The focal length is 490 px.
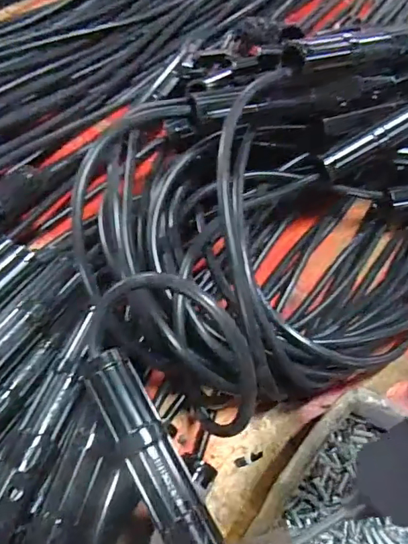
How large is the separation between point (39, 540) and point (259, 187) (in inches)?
13.17

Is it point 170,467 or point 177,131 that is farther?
point 177,131

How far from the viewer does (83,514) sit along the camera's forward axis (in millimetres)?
303

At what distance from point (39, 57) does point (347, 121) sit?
41.6 centimetres

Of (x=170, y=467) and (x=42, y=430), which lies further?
(x=42, y=430)

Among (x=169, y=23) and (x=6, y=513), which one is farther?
(x=169, y=23)

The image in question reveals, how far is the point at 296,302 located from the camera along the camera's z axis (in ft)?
1.512

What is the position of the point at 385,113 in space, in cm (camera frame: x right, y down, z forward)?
(16.4, -14.2, 44.5)

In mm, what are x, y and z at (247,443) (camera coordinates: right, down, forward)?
(36, 140, 392)

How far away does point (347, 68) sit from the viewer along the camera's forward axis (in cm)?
41.3

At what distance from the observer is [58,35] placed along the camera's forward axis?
0.659m

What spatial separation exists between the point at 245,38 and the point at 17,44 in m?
0.295

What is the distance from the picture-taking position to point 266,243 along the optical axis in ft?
1.596

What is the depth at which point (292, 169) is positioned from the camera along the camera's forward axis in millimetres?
461

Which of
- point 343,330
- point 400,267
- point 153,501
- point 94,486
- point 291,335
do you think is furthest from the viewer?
point 400,267

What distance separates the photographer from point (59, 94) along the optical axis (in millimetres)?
565

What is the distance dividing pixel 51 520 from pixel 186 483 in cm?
8.9

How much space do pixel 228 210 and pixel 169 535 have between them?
0.648ft

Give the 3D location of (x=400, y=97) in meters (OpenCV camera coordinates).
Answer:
(0.179, -0.158, 0.449)

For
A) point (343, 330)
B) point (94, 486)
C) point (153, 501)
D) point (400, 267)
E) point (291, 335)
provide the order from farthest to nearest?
point (400, 267)
point (343, 330)
point (291, 335)
point (94, 486)
point (153, 501)

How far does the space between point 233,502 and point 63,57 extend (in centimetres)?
56.5

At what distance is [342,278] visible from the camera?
46.6cm

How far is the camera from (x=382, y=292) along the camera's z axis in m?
0.446
